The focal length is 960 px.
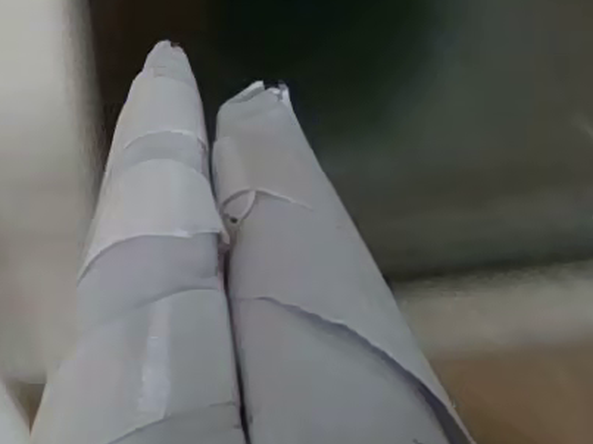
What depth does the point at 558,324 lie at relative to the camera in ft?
4.057

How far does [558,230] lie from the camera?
1240 mm

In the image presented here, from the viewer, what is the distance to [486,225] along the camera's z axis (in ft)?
4.032

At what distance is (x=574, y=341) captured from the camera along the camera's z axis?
1231mm

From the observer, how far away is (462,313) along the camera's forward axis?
122.7 cm

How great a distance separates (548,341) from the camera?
1.226m

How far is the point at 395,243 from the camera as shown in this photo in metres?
1.216
